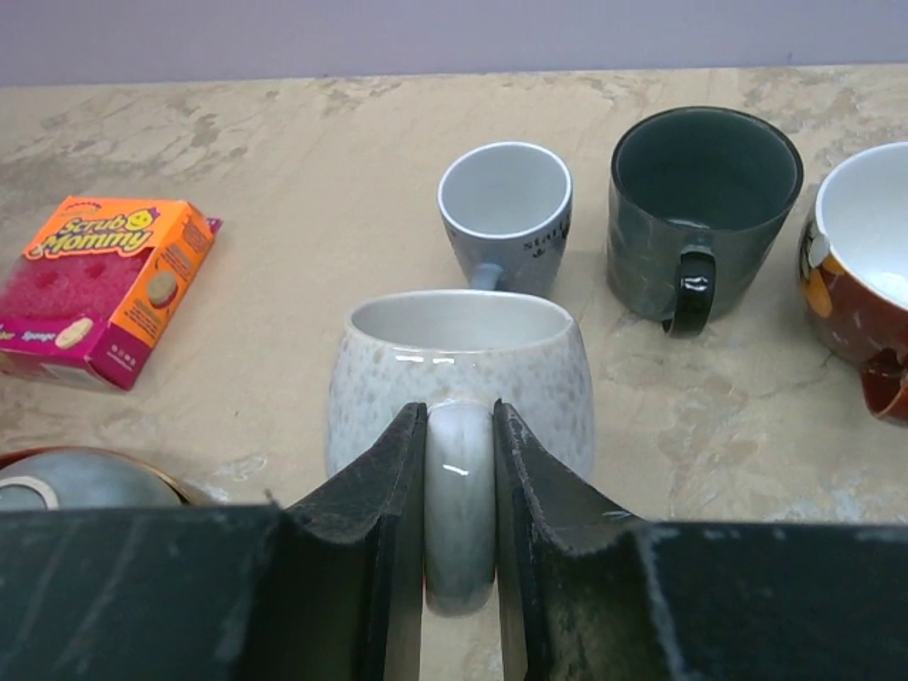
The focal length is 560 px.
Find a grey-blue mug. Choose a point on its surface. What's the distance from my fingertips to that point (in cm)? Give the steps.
Where the fingertips would meet: at (460, 416), depth ≈ 14.9 cm
Grey-blue mug: at (505, 195), depth ≈ 31.0 cm
Forward = object depth − fingertip depth = 31.0 − 14.9 = 16.1 cm
Right of the fingertips ≈ 2.4 cm
Down from the fingertips ≈ -10.3 cm
Straight-line distance = √(forward² + right² + down²) = √(16.1² + 2.4² + (-10.3)²) = 19.3 cm
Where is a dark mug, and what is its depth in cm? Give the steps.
Position in the image: (707, 178)
Edges: (633, 311), (737, 113)
Span in pixels = √((737 − 633)² + (311 − 113)²) = 224 px
Actual span ≈ 11.6 cm
Distance from the camera = focal length × actual span ÷ span in pixels = 560 × 11.6 ÷ 224 = 29.0 cm
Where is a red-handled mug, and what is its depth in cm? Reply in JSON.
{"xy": [868, 183], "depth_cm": 27.7}
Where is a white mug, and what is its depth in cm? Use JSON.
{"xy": [405, 365], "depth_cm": 15.3}
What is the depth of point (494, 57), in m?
0.48
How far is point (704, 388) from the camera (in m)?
0.31
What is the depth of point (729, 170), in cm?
30.2
